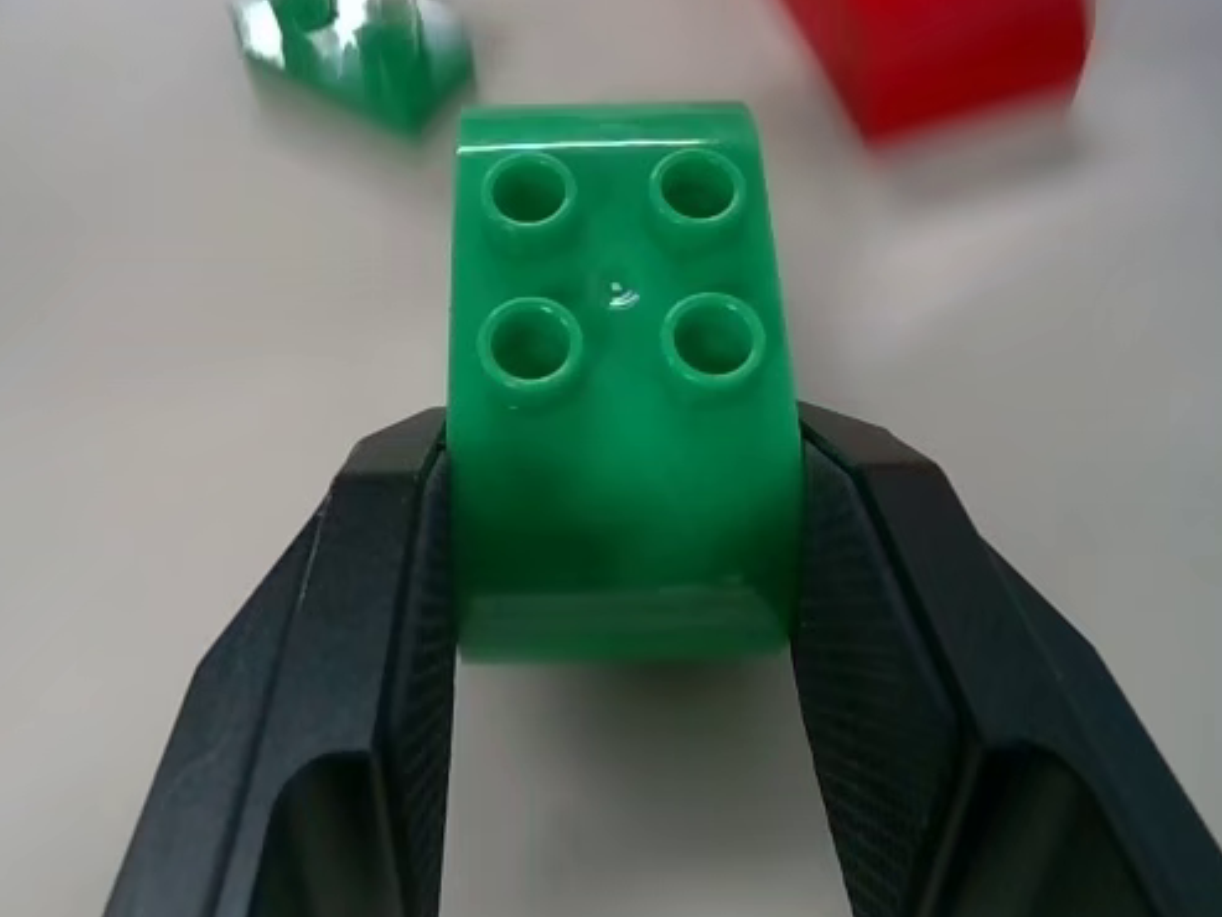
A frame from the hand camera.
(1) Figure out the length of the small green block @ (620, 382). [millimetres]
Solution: Lengthwise, the small green block @ (620, 382) comes in at around 54 mm.
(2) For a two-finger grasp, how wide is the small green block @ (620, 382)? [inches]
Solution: For the small green block @ (620, 382), the width is 1.2 in.
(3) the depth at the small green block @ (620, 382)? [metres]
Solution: From the lens, the small green block @ (620, 382) is about 0.086 m away.
